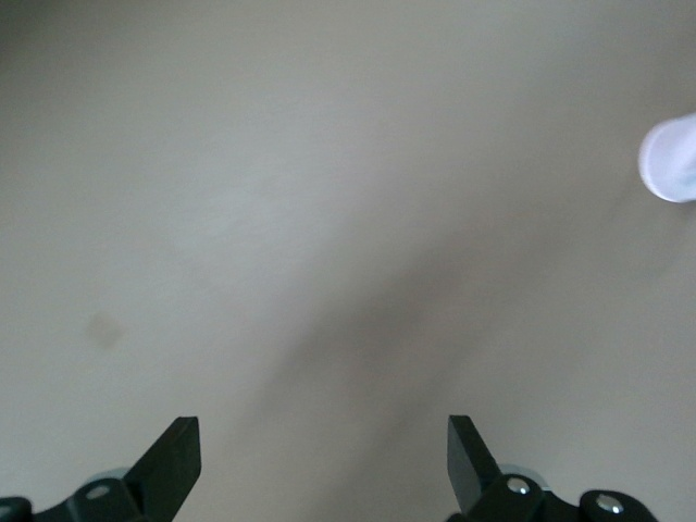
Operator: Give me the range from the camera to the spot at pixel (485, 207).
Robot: 410 millimetres
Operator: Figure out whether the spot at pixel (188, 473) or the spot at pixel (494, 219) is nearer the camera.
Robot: the spot at pixel (188, 473)
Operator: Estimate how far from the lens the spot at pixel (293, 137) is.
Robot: 387 millimetres
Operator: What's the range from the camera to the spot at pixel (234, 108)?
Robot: 380 millimetres
